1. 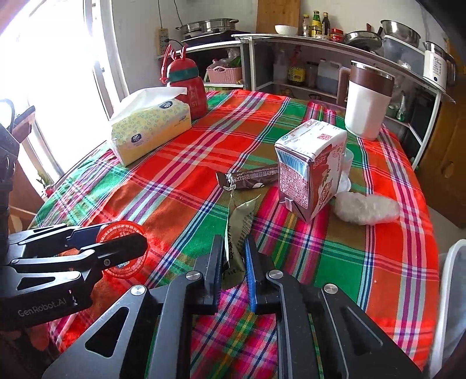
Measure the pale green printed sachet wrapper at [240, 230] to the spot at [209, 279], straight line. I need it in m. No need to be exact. About 0.05 m.
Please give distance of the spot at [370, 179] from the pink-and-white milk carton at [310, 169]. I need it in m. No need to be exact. About 0.14 m.
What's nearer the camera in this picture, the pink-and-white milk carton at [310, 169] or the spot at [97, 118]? The pink-and-white milk carton at [310, 169].
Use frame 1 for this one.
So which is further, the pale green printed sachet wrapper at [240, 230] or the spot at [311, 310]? The pale green printed sachet wrapper at [240, 230].
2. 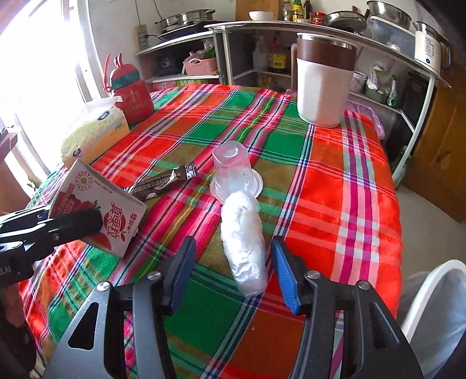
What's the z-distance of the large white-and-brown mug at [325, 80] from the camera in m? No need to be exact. About 0.17 m.
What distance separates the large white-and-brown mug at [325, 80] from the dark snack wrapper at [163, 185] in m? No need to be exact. About 0.23 m.
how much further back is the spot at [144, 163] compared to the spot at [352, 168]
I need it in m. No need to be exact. About 0.04 m.
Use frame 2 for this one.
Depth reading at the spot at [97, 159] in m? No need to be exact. About 0.24 m.
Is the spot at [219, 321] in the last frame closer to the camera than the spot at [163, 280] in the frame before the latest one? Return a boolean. True
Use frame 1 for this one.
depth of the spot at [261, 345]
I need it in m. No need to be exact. About 0.09 m.
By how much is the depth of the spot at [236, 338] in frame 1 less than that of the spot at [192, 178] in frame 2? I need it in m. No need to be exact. 0.09 m.
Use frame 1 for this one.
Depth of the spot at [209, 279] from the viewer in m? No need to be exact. About 0.08 m.
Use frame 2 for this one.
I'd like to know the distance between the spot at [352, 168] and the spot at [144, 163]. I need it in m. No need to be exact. About 0.25 m.
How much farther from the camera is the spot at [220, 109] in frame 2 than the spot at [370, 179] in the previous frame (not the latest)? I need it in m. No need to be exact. 0.10 m.
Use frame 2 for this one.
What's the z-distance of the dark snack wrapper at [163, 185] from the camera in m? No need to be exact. About 0.17 m.
